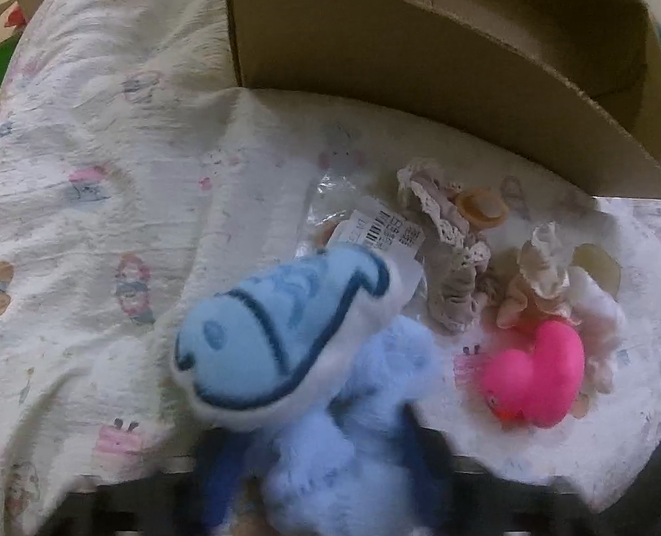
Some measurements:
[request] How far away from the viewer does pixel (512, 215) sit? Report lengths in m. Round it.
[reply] That's 0.17 metres.
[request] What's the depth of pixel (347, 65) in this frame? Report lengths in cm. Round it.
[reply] It's roughly 12 centimetres from the lens.
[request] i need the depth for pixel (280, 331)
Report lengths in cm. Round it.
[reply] The camera is 8 centimetres from pixel (280, 331).
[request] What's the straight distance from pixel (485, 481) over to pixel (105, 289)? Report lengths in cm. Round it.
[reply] About 14 centimetres apart.
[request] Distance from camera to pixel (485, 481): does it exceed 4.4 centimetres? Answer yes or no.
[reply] yes
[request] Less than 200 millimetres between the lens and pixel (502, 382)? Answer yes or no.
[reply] yes
